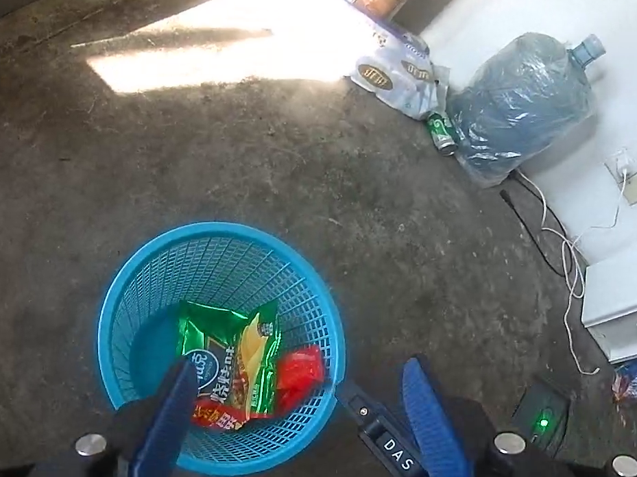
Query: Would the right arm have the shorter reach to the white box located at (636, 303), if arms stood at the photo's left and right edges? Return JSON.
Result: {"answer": "yes"}
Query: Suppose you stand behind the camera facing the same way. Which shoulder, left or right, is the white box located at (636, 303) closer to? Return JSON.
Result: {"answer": "right"}
